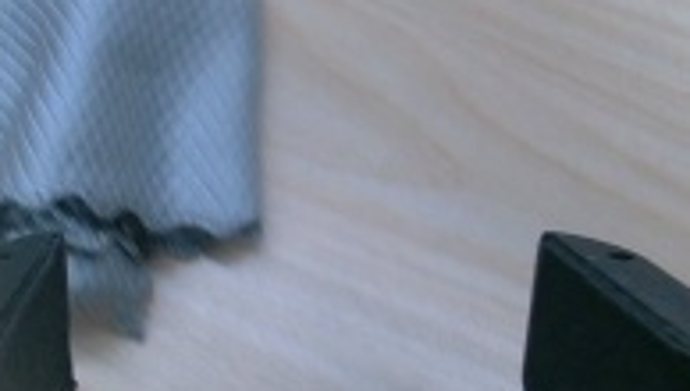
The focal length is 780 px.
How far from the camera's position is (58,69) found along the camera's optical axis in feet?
0.477

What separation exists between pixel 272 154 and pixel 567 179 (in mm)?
60

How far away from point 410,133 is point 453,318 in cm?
4.1

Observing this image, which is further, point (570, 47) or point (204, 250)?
point (570, 47)

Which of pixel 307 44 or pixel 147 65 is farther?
pixel 307 44

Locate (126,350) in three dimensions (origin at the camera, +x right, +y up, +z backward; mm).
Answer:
(-42, -30, -144)

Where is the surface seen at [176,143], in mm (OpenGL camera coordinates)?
(-34, 10, -154)

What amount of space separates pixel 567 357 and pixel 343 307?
0.061 m

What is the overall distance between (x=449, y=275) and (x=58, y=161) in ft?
0.257

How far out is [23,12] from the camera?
15.7 cm

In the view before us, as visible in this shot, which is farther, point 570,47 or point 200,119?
point 570,47

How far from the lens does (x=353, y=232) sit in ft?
0.516

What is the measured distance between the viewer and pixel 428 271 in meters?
0.155

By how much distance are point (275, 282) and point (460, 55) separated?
0.067m

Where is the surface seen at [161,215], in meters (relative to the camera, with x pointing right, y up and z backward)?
(-0.036, -0.004, -0.148)

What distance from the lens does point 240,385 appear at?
14.2cm

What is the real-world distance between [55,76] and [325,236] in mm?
62

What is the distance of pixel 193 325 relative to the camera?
0.147 m

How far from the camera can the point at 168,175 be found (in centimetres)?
15.1

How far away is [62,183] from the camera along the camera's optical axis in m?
0.139

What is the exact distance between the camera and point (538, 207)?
16.2 centimetres
